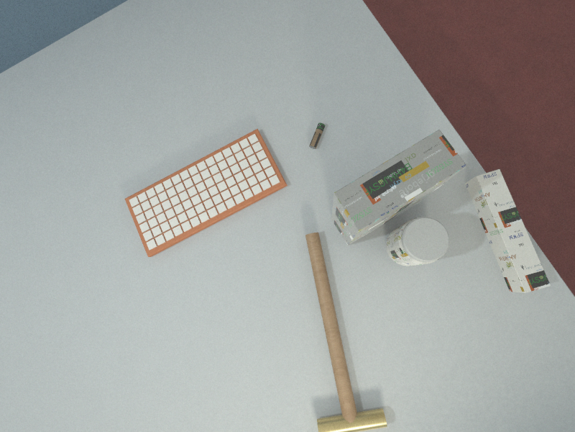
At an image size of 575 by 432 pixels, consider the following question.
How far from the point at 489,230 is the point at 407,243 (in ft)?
0.658

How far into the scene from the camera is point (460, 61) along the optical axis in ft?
4.181

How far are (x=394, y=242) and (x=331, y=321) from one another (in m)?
0.173

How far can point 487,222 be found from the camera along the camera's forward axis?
56.8cm

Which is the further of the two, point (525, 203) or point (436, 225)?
point (525, 203)

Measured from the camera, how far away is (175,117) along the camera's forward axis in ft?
2.290

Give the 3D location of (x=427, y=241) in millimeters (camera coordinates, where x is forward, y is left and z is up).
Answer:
(472, -199, -36)

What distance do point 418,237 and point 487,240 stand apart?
0.199 metres

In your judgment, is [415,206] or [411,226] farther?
[415,206]

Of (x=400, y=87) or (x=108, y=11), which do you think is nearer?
(x=400, y=87)

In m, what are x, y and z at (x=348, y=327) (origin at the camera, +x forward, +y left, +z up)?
(0.587, -0.107, -0.196)

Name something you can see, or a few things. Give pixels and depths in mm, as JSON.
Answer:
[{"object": "battery", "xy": [317, 135], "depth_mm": 640}, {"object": "box", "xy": [507, 233], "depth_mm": 539}, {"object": "hammer", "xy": [338, 355], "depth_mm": 557}, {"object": "keyboard", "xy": [204, 193], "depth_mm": 643}]

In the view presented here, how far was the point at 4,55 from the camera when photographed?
29.14 inches

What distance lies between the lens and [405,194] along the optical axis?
1.338 ft

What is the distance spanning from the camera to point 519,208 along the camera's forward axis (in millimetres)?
1158

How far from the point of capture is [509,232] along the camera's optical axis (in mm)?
539

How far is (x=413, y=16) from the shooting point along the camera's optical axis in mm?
1329

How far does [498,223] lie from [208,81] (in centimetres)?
61.2
